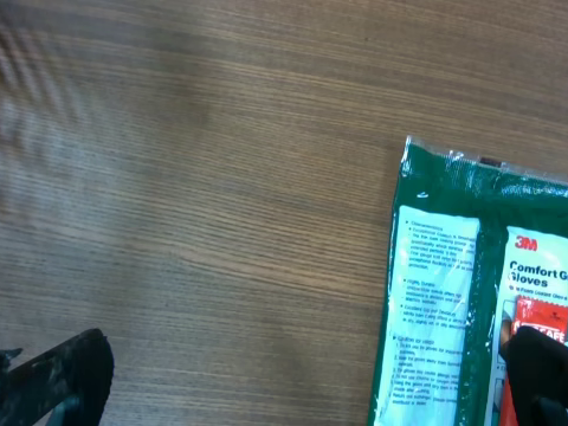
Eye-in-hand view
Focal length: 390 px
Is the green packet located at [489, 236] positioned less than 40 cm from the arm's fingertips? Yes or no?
yes
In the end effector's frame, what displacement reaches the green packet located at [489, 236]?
right: 11.1 cm, then down: 4.6 cm, then forward: 13.9 cm
